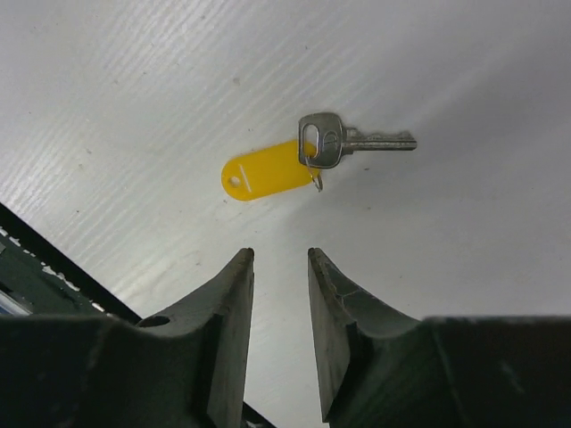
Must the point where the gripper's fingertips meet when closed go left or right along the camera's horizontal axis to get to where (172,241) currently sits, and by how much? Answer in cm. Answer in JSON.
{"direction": "left", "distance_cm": 6.1}

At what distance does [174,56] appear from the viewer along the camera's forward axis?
5.82 inches

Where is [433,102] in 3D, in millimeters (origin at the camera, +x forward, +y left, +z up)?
(146, -62, 47)

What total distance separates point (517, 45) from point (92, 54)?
0.575 feet

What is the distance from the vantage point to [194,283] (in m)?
0.207

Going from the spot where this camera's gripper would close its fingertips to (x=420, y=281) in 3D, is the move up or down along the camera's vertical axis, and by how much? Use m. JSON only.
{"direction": "down", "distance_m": 0.019}

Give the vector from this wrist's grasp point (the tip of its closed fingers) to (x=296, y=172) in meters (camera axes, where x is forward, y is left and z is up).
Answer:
(0.015, -0.007, 0.037)

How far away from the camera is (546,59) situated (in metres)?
0.134

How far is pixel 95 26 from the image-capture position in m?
0.145

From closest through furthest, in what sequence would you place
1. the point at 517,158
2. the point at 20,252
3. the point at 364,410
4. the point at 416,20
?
the point at 364,410
the point at 416,20
the point at 517,158
the point at 20,252

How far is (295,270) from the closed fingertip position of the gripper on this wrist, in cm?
4.7

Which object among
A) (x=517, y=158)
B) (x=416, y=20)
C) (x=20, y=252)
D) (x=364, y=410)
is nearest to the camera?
(x=364, y=410)

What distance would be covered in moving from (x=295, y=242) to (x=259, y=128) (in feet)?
0.205

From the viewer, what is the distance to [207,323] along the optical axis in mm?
70

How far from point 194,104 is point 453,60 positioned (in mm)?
111

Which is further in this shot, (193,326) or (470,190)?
(470,190)

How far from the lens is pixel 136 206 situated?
0.609 feet

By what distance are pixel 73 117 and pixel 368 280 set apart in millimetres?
171

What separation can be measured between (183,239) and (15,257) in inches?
4.36

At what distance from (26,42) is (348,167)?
0.503 feet

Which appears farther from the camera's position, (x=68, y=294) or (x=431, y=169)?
(x=68, y=294)

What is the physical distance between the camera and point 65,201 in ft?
0.620

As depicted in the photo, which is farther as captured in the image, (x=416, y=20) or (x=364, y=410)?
(x=416, y=20)

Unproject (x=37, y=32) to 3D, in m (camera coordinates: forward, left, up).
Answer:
(0.149, 0.107, 0.079)

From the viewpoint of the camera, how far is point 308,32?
5.45 inches

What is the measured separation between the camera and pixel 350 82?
0.145 meters

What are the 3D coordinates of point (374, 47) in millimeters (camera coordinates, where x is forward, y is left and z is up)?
(138, -36, 67)
